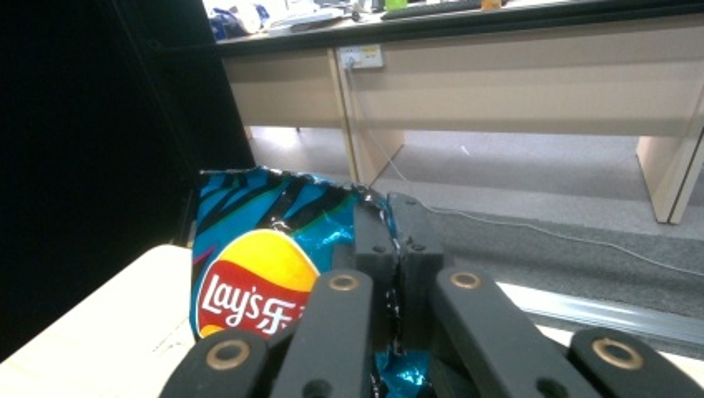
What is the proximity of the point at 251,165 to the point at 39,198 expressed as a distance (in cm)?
61.3

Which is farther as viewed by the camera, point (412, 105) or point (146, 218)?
point (412, 105)

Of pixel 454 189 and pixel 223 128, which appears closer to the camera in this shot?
pixel 223 128

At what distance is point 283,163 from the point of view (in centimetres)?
217.8

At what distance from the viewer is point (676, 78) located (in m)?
1.039

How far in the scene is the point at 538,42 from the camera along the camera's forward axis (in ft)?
3.710

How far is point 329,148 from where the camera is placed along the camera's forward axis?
2244mm

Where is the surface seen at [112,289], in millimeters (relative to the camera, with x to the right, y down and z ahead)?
(-294, 110, 440)

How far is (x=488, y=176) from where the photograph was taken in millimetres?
1725

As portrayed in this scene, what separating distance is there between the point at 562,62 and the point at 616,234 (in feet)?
2.115

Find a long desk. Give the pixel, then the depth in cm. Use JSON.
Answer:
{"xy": [513, 75], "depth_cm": 121.5}

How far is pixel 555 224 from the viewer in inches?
54.24

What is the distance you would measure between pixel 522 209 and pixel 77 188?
1.578 meters

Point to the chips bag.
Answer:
(249,274)

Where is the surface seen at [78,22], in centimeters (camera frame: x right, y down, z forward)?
(-77.2, -50.3, 101.5)

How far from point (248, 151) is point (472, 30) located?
0.852m

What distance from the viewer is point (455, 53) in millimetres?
1254

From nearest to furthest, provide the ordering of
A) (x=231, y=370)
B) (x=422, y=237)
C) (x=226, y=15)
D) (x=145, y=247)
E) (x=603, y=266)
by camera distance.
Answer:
1. (x=231, y=370)
2. (x=422, y=237)
3. (x=603, y=266)
4. (x=145, y=247)
5. (x=226, y=15)

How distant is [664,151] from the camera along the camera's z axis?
50.80 inches
